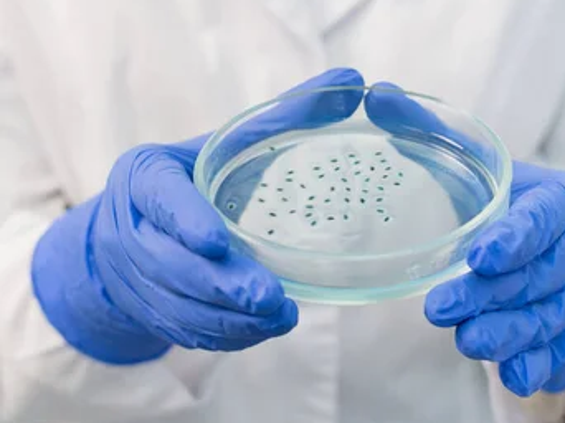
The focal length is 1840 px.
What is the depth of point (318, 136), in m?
0.695
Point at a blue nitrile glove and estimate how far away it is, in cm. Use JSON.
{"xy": [170, 251], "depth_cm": 65.3}
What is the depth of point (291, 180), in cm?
67.9
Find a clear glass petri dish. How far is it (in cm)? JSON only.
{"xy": [357, 190], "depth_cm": 67.4}
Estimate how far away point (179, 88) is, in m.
0.789
